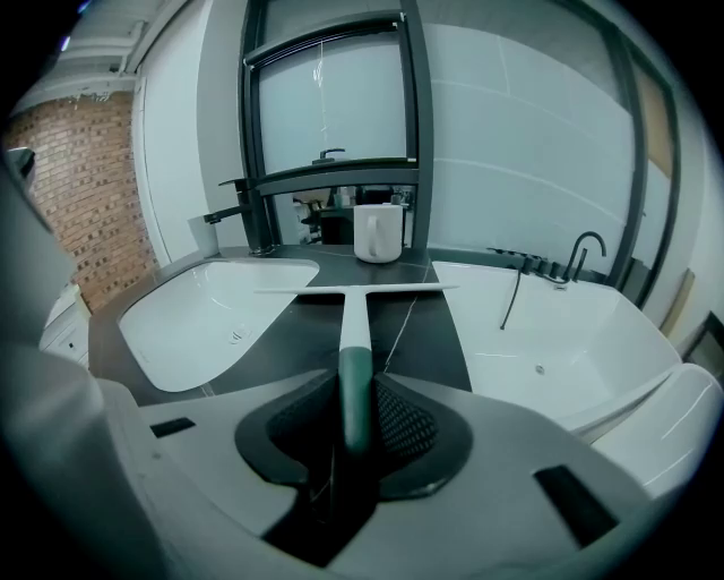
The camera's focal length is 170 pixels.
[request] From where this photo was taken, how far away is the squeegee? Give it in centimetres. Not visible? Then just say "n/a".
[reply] 14.2 centimetres
